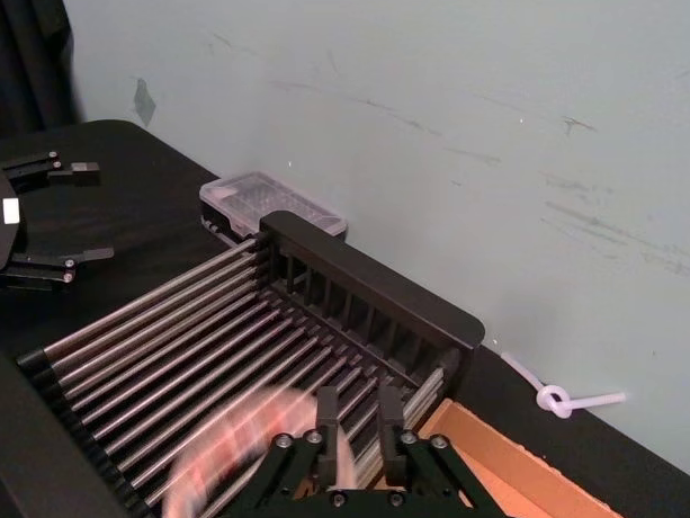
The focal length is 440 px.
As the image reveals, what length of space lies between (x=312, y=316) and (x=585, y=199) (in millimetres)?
243

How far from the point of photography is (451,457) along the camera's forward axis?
149 millimetres

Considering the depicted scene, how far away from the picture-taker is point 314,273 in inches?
16.54

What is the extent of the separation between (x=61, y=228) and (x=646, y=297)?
0.576 m

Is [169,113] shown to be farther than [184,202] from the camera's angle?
Yes

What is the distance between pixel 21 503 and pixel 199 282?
0.640 feet

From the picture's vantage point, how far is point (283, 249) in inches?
16.01

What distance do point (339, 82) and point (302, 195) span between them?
143 mm

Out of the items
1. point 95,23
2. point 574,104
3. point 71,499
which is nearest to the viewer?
point 71,499

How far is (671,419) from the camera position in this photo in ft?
1.085

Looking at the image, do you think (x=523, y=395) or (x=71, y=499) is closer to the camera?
(x=71, y=499)

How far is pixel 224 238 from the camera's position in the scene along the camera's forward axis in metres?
0.512

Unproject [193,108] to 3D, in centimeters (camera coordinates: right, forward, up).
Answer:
(-21.5, 62.7, 21.3)

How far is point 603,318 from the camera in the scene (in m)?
0.336

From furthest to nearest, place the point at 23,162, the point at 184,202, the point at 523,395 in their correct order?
the point at 184,202 → the point at 523,395 → the point at 23,162

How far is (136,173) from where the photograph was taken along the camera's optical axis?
62.7cm

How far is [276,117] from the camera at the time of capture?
1.675ft

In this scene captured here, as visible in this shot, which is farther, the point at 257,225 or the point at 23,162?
the point at 257,225

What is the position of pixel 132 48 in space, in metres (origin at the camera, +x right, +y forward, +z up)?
(-0.329, 0.684, 0.325)

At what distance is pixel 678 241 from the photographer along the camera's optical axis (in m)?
0.283

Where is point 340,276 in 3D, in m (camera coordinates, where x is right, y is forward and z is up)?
(-0.004, 0.361, -0.014)

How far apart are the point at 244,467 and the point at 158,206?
378 mm

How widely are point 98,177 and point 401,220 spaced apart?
0.878 ft
